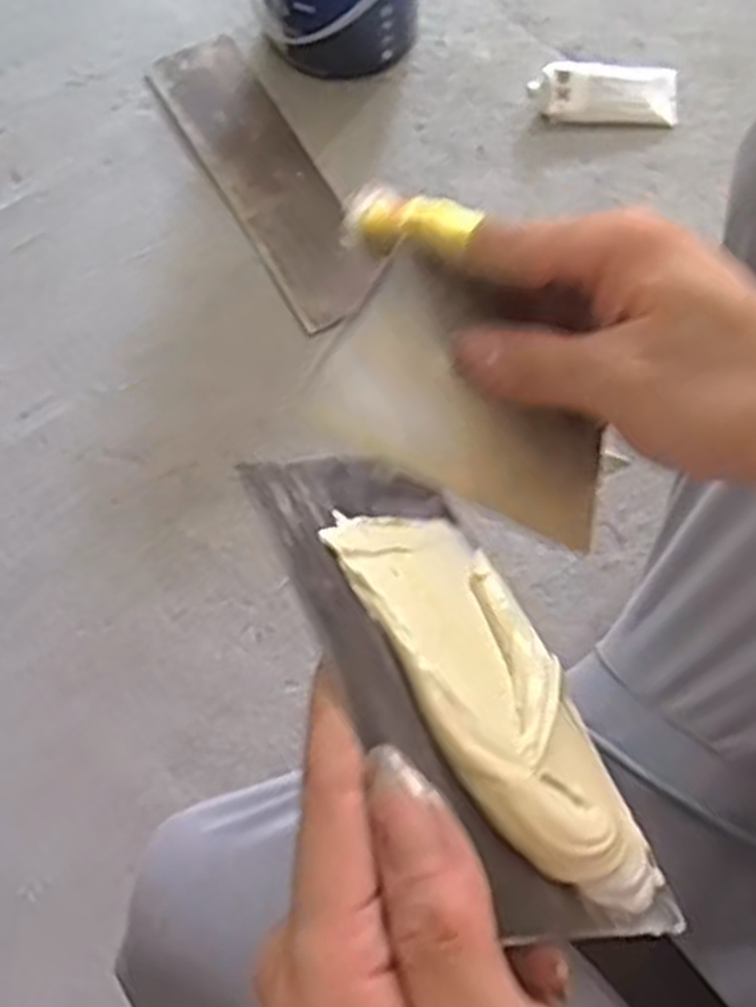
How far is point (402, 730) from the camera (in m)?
0.26
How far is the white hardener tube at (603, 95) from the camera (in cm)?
99.3
